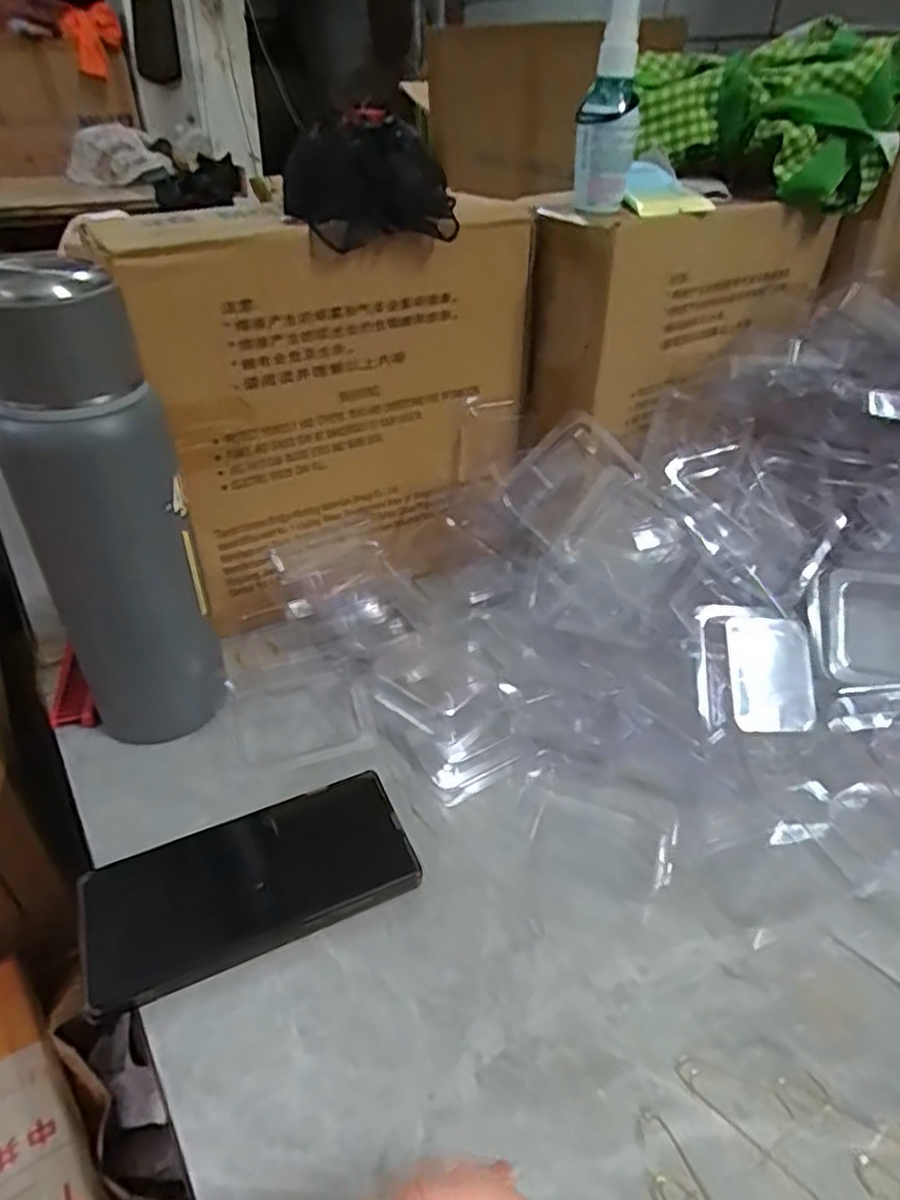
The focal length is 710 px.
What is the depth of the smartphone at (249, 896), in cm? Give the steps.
Edges: (81, 956), (403, 827)
Real size across the view: about 18.0 cm
Size in the image = sqrt((403 - 81)^2 + (956 - 827)^2) = 347 px
Depth = focal length * real size / size in the image = 710 * 18.0 / 347 = 36.8 cm
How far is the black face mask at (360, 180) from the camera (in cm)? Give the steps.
Edges: (283, 200), (455, 200)
Real size across the view: about 10.3 cm
Size in the image = 455 - 283 = 172 px
Depth = focal length * real size / size in the image = 710 * 10.3 / 172 = 42.5 cm
